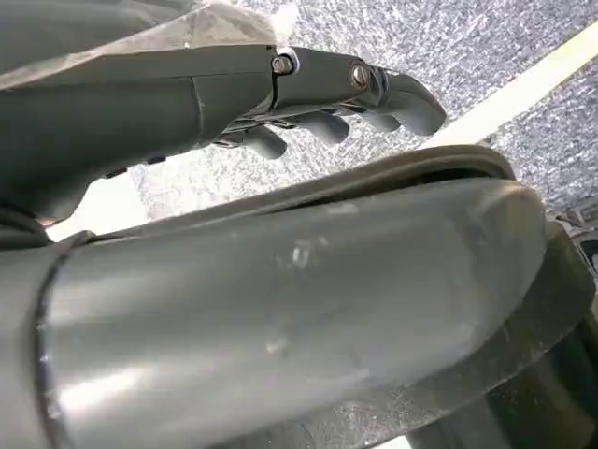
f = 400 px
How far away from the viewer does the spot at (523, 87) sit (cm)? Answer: 56.2 centimeters
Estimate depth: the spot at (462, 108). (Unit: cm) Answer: 63.3 centimeters
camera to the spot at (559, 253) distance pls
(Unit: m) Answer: 0.082 meters
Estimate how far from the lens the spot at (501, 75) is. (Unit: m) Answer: 0.582 meters
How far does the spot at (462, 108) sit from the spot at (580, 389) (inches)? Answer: 25.0 inches
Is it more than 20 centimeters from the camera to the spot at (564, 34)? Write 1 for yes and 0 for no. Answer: 1
